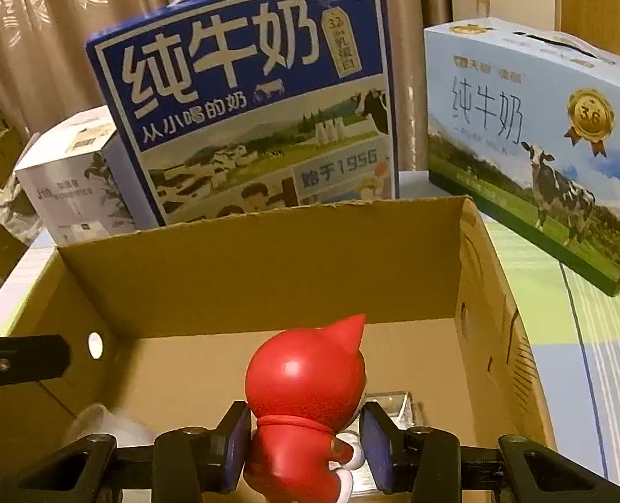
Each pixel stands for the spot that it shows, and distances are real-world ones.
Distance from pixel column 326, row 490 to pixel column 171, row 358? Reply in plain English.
The distance separating pixel column 171, row 358 and pixel column 326, row 490 is roughly 29.6 centimetres.

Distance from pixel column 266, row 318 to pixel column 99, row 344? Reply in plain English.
The distance separating pixel column 99, row 344 and pixel column 266, row 318 is roughly 16.4 centimetres.

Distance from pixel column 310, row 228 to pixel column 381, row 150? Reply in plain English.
The distance separating pixel column 381, row 150 and pixel column 310, row 228 is roughly 12.7 centimetres.

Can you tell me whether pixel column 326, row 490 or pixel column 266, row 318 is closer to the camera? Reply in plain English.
Comparing how far pixel column 326, row 490 and pixel column 266, row 318 are from the camera, the nearer is pixel column 326, row 490.

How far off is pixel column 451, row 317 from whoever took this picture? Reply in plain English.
From the viewpoint of this photo, pixel column 451, row 317 is 36.2 centimetres away.

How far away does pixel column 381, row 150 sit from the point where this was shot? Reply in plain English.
The depth of pixel column 381, row 150 is 38.3 centimetres.

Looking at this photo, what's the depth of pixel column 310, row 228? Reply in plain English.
The picture puts pixel column 310, row 228 at a depth of 30.4 centimetres.

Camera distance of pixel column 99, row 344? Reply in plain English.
Measured from the camera, pixel column 99, row 344 is 36.5 centimetres away.

